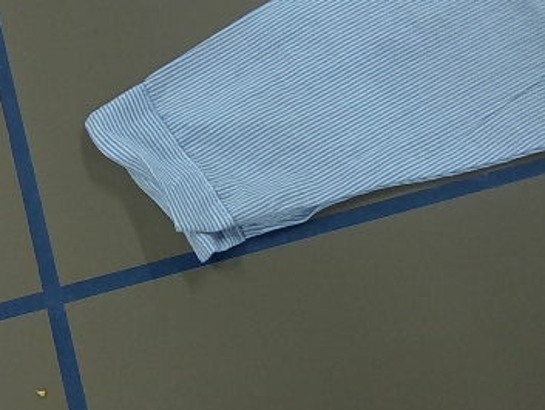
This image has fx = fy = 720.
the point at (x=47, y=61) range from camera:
0.434 metres
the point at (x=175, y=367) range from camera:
0.402 metres
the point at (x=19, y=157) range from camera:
0.419 metres
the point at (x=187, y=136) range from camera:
0.428 metres
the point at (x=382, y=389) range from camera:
0.412 metres
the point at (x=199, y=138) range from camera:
0.429 metres
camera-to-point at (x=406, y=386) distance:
0.414 metres
